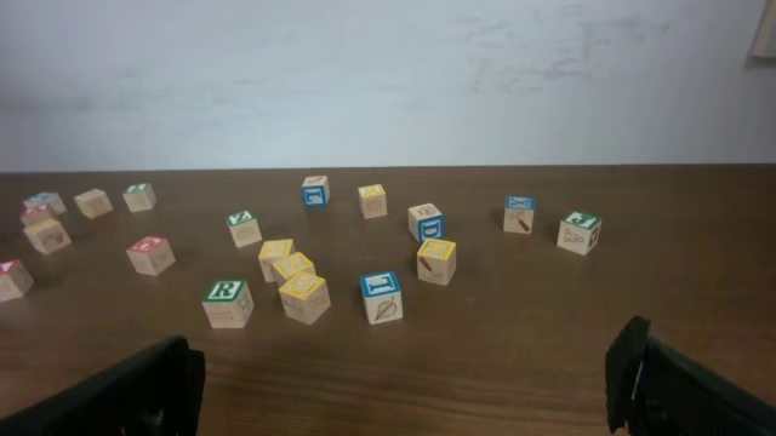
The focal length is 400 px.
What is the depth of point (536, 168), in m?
0.597
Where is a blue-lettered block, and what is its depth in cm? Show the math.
Pixel: (317, 182)
Endpoints: (315, 176), (315, 206)
Apparent span = 206 - 176 = 30 px
True span: about 4.2 cm
Depth = focal length * true span / apparent span = 400 * 4.2 / 30 = 56.0 cm
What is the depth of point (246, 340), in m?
0.336
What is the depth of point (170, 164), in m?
0.722
